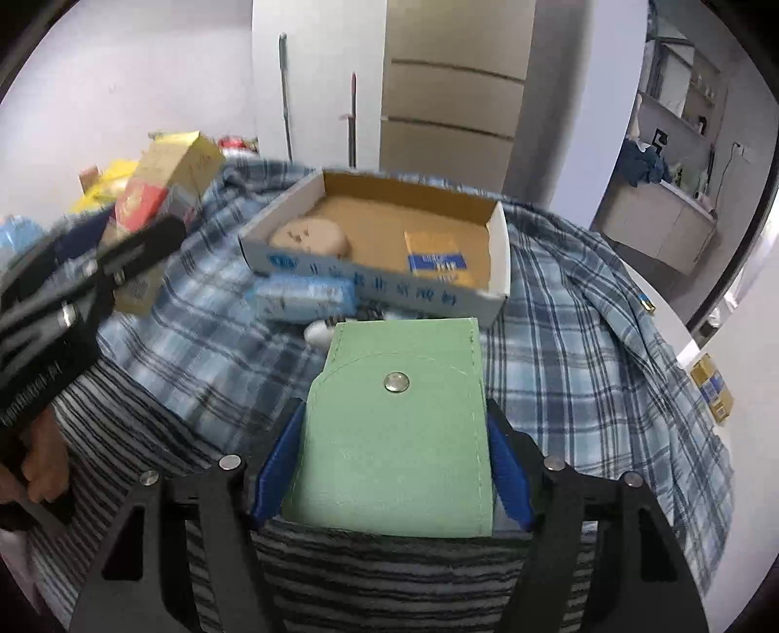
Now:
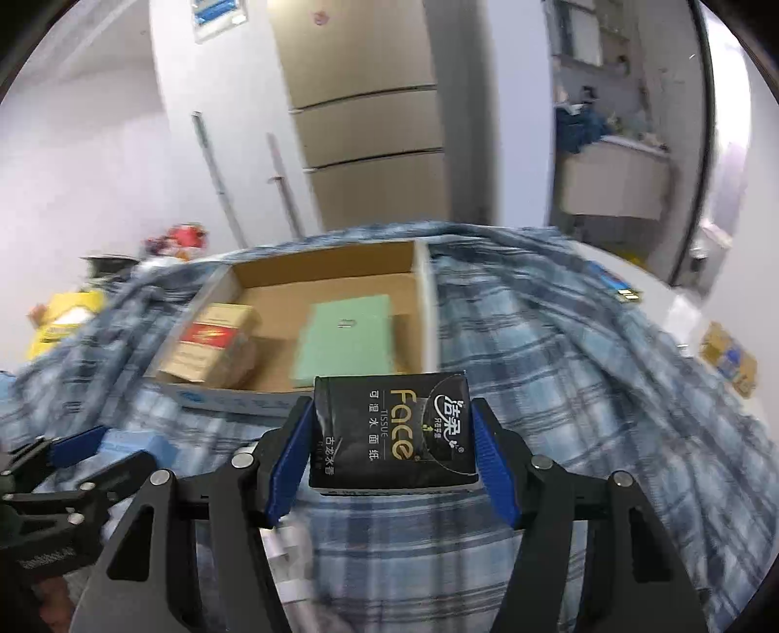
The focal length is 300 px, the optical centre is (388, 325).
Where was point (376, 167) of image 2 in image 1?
[448, 136]
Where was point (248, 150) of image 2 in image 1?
[325, 84]
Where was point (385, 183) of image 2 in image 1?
[452, 152]
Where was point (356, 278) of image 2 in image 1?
[436, 216]
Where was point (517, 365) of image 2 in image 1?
[556, 316]
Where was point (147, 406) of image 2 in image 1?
[213, 269]
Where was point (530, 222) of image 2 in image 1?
hidden
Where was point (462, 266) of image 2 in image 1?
[523, 235]
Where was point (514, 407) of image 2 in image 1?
[549, 343]
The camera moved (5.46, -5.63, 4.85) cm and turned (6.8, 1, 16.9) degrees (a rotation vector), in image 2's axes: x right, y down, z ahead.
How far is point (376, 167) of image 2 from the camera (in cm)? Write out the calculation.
Same point in image 1: (448, 136)
Lens distortion: too large to triangulate
Estimated depth ≈ 100.7 cm
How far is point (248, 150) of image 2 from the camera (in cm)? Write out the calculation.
Same point in image 1: (325, 84)
Lens distortion: too large to triangulate
Estimated depth ≈ 133.0 cm
